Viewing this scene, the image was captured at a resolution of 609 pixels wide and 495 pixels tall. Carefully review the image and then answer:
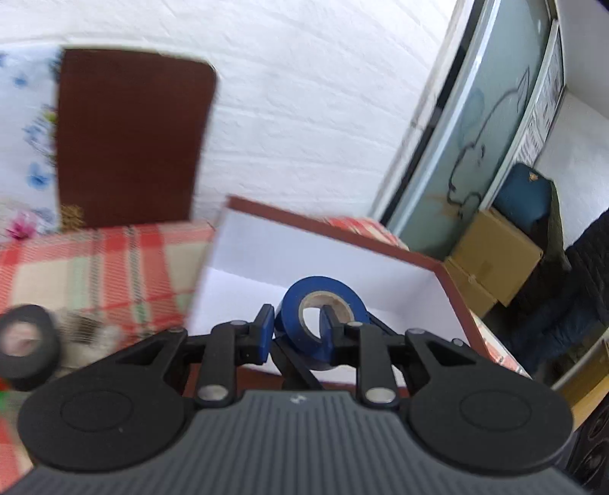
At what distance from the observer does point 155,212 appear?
1.172ft

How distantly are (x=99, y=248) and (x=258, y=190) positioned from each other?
0.276 m

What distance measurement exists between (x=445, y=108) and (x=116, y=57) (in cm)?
71.6

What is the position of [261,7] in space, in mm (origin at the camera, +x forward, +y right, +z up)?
(273, -45, 310)

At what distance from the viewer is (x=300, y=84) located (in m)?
0.386

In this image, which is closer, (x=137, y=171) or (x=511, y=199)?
(x=137, y=171)

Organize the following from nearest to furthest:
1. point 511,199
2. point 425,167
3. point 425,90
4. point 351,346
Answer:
point 351,346
point 425,90
point 425,167
point 511,199

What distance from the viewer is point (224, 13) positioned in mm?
257

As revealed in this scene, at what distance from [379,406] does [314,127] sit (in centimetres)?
46.4

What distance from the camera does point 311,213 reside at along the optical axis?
590 mm

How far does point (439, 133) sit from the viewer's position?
63.3cm

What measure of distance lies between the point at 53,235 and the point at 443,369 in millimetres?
409

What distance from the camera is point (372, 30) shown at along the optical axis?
0.374 meters

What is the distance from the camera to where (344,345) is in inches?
3.71

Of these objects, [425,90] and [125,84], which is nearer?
[125,84]

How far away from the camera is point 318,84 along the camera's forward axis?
402 mm

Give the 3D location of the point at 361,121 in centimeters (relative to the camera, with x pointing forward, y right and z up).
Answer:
(50.1, 12.5, 23.7)

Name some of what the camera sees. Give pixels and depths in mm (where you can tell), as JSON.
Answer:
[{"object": "black tape roll", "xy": [26, 347]}, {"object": "blue tape roll", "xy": [290, 312]}, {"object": "open box", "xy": [437, 263], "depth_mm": 333}, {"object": "checked cloth", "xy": [94, 266], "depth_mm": 258}]
